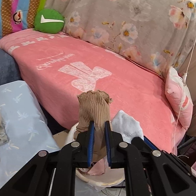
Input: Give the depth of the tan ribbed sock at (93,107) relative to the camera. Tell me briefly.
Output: 14.0 cm or so.
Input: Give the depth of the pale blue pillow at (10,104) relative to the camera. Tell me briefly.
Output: 32.0 cm or so.
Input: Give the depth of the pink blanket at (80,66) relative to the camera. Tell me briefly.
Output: 58.3 cm or so.
